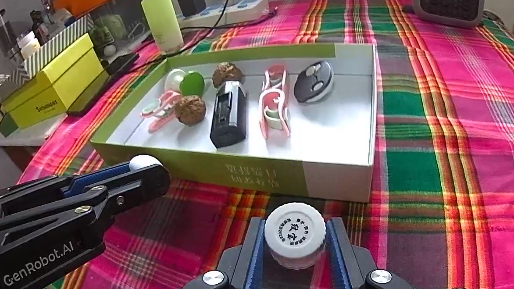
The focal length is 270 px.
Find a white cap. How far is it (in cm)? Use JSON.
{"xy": [294, 231], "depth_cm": 11.2}
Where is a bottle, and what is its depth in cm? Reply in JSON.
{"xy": [157, 5], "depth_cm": 34.4}
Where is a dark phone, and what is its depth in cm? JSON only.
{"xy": [123, 62], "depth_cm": 39.2}
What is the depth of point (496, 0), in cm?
42.6
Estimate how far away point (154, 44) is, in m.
0.47
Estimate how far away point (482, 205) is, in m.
0.14
